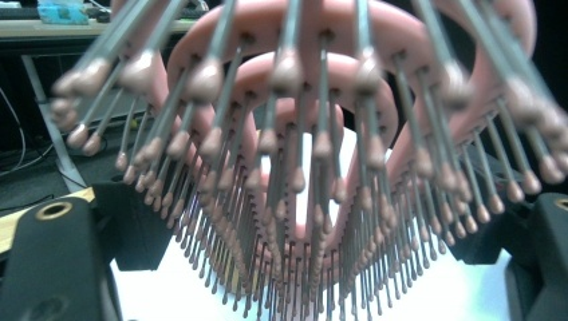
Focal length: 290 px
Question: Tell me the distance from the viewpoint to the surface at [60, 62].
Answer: 1.27 m

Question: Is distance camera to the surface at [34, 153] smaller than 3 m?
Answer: yes

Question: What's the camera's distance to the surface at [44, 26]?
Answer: 0.91 m

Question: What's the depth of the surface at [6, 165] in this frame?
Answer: 1.41 m

